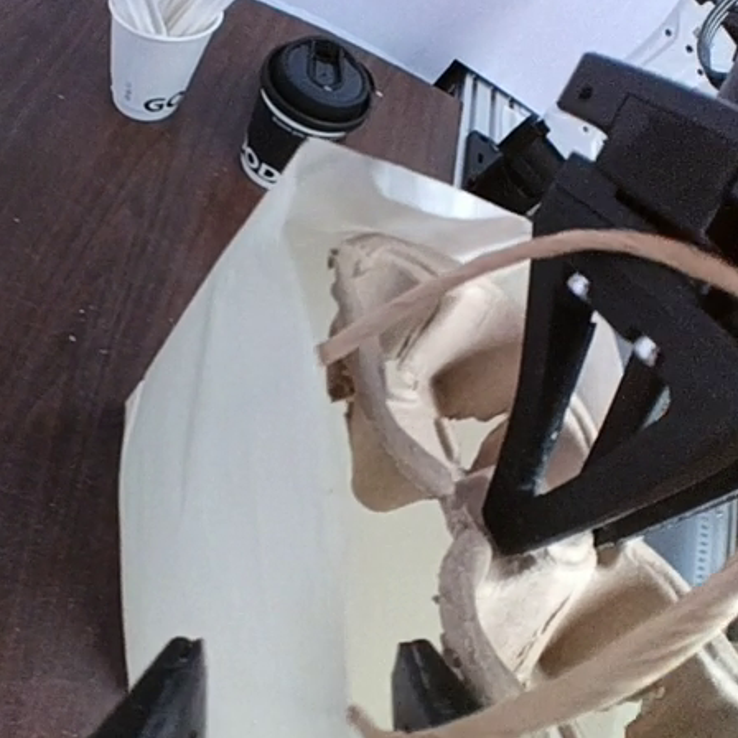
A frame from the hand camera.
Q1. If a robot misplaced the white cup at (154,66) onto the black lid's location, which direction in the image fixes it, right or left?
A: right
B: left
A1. B: left

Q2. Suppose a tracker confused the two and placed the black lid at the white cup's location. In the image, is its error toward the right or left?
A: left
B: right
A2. A: left

